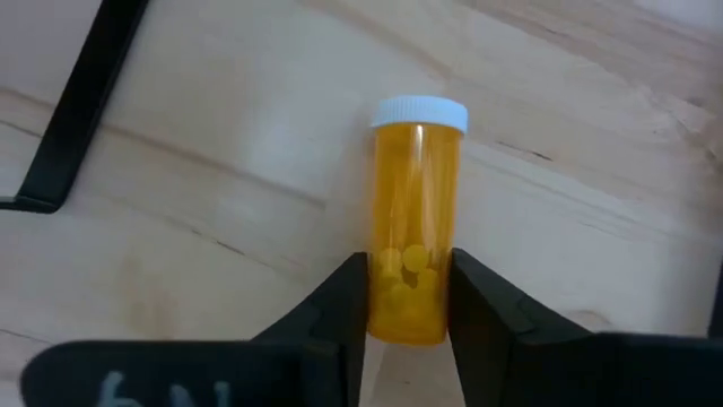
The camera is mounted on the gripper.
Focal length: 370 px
Input: Any idea how wide the small orange bottle is? In centimetres, please. Leave out the unit.
Output: 2.2
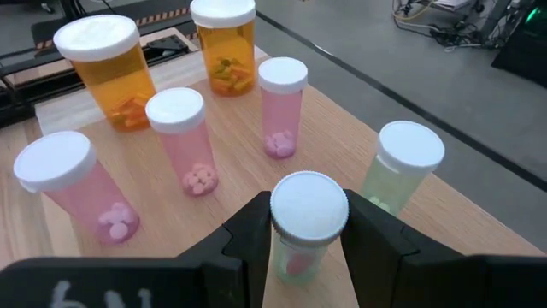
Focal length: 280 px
Input: Any idea how wide the white cap is? In centimetres, please. Leave out the unit.
Output: 2.5
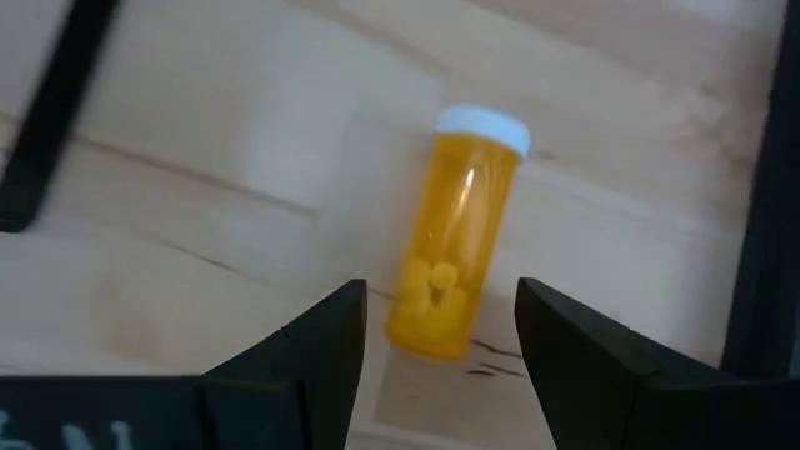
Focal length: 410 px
Input: Any idea how wide the orange bottle is? In centimetres, please. Leave out the unit.
Output: 2.2
